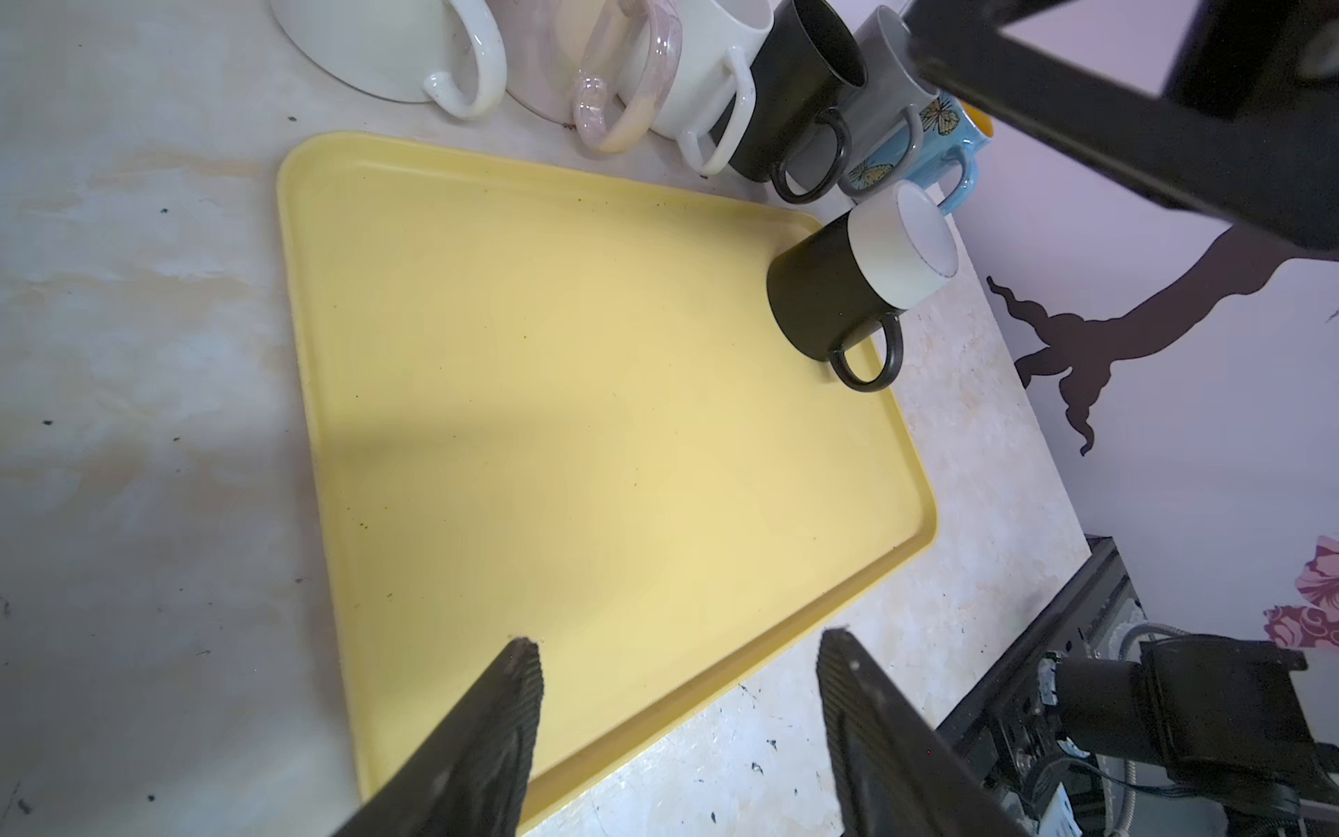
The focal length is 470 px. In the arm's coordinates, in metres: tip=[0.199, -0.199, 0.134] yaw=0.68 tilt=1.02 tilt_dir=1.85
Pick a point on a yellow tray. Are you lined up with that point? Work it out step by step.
Yellow tray: pixel (602, 478)
Going straight down, the gripper lands at: (509, 653)
Error right in the image ≈ 0.034 m
Error up in the image ≈ 0.073 m
Image right, in the arm's axes = (cos(yaw), sin(yaw)) = (cos(0.68), sin(0.68)) = (0.778, 0.629)
Image up, in the arm's axes = (-sin(yaw), cos(yaw)) = (-0.629, 0.778)
Move = error right × image right + error up × image up = 0.034 × (0.778, 0.629) + 0.073 × (-0.629, 0.778) = (-0.019, 0.078) m
Target = tip + move = (0.199, -0.199) + (-0.019, 0.078) = (0.180, -0.121) m
Length of the move = √((-0.019)² + 0.078²) = 0.080 m
Lined up (within 0.02 m)? 0.080 ≥ 0.02, so no
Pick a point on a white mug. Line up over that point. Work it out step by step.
White mug: pixel (388, 44)
Going straight down, the gripper lands at: (509, 653)
Error right in the image ≈ -0.098 m
Error up in the image ≈ 0.235 m
Image right, in the arm's axes = (cos(yaw), sin(yaw)) = (cos(0.68), sin(0.68)) = (0.778, 0.629)
Image up, in the arm's axes = (-sin(yaw), cos(yaw)) = (-0.629, 0.778)
Move = error right × image right + error up × image up = -0.098 × (0.778, 0.629) + 0.235 × (-0.629, 0.778) = (-0.224, 0.121) m
Target = tip + move = (0.199, -0.199) + (-0.224, 0.121) = (-0.025, -0.078) m
Length of the move = √((-0.224)² + 0.121²) = 0.255 m
Lined up before the move (within 0.02 m)? 0.255 ≥ 0.02, so no
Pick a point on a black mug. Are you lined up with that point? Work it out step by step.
Black mug: pixel (806, 65)
Going straight down, the gripper lands at: (509, 653)
Error right in the image ≈ 0.124 m
Error up in the image ≈ 0.330 m
Image right, in the arm's axes = (cos(yaw), sin(yaw)) = (cos(0.68), sin(0.68)) = (0.778, 0.629)
Image up, in the arm's axes = (-sin(yaw), cos(yaw)) = (-0.629, 0.778)
Move = error right × image right + error up × image up = 0.124 × (0.778, 0.629) + 0.330 × (-0.629, 0.778) = (-0.111, 0.335) m
Target = tip + move = (0.199, -0.199) + (-0.111, 0.335) = (0.088, 0.136) m
Length of the move = √((-0.111)² + 0.335²) = 0.353 m
Lined up (within 0.02 m)? 0.353 ≥ 0.02, so no
